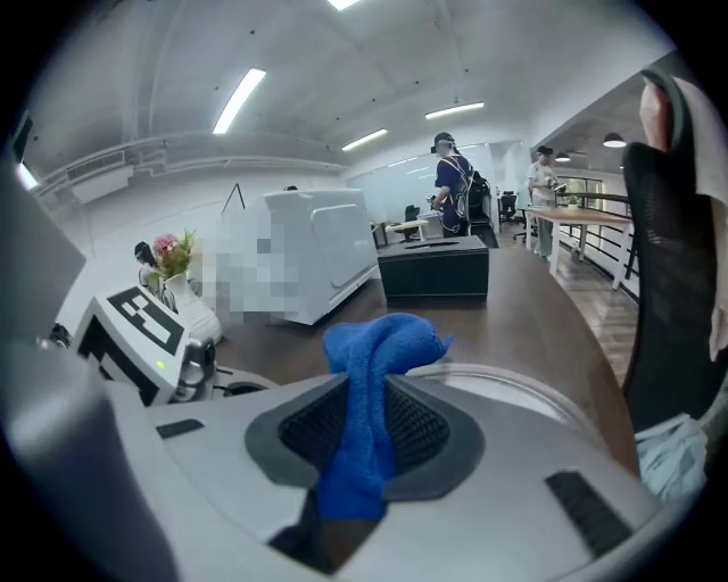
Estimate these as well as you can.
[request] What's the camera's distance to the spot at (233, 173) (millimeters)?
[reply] 2675
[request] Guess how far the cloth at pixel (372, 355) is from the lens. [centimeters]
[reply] 10.9
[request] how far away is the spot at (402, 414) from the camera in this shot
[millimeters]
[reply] 82
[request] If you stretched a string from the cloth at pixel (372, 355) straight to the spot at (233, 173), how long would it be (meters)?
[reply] 4.580
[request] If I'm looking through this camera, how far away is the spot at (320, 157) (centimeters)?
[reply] 398.6
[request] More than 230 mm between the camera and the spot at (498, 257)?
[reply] Yep.
